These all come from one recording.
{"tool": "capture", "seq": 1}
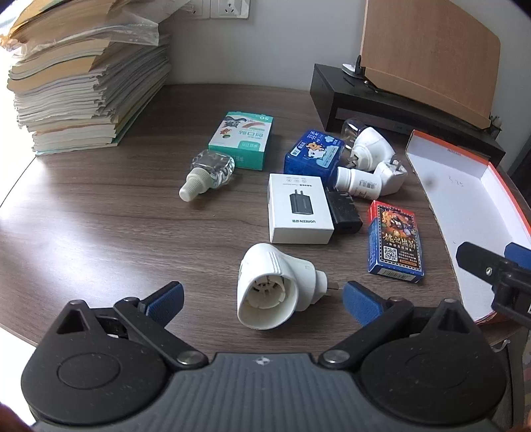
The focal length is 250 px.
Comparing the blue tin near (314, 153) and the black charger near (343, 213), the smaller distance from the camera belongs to the black charger.
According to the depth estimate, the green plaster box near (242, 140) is 11.7 inches from the camera.
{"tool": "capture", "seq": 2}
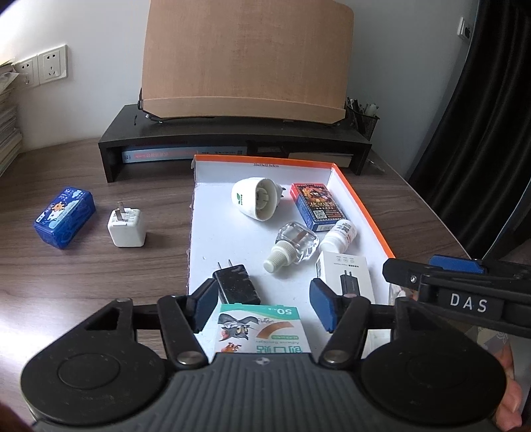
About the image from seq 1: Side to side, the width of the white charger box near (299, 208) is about 2.4 inches.
